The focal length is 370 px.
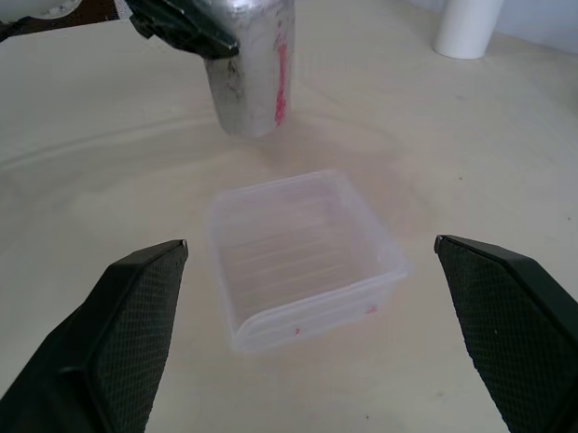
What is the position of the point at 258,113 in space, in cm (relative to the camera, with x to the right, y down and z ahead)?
(-2.0, -6.7, 23.6)

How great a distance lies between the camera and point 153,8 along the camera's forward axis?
19.3cm

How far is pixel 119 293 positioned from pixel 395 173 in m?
0.30

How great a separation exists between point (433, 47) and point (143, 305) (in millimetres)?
617

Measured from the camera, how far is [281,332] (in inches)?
8.39

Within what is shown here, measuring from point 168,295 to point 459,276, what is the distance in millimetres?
72

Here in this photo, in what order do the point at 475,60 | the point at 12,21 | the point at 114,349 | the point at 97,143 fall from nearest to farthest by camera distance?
the point at 114,349, the point at 12,21, the point at 97,143, the point at 475,60

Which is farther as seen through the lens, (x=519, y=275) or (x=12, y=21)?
(x=12, y=21)

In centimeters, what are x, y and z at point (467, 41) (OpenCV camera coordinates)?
(25.6, -25.2, 52.4)

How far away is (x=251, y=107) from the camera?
0.756ft

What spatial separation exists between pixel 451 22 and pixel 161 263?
591mm

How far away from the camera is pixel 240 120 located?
0.789 feet

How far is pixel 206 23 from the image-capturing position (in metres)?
0.18

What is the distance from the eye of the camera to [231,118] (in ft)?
0.79

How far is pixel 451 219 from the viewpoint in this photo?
0.944 ft

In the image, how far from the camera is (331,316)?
22.1 cm

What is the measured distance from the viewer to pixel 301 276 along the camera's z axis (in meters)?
0.25

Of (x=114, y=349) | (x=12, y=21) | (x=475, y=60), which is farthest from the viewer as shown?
(x=475, y=60)

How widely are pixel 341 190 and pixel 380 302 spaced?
0.377ft

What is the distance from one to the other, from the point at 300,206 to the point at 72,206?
0.19 m

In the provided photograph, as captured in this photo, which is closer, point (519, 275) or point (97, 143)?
point (519, 275)

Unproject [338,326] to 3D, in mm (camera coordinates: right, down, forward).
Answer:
(29, 65, 217)

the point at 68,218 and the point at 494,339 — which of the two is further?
the point at 68,218
